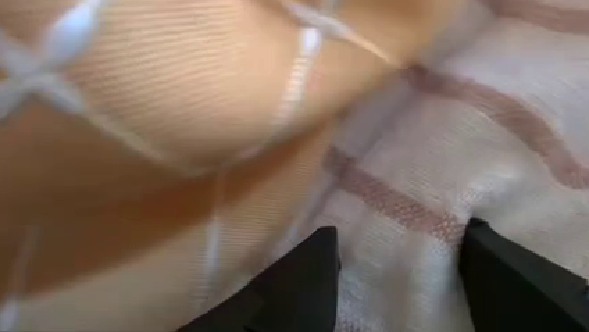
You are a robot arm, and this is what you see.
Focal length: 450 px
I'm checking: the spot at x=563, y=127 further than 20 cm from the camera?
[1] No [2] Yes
1
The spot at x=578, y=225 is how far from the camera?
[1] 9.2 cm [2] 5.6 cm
1
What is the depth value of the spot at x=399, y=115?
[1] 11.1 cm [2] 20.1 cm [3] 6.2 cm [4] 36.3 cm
1
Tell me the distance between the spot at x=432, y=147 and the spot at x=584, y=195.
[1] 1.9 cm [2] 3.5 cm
2
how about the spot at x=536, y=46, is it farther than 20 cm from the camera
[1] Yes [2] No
2
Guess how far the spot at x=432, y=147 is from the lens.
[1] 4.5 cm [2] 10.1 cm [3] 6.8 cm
2
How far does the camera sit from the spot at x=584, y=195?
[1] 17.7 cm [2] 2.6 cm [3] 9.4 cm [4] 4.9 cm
3
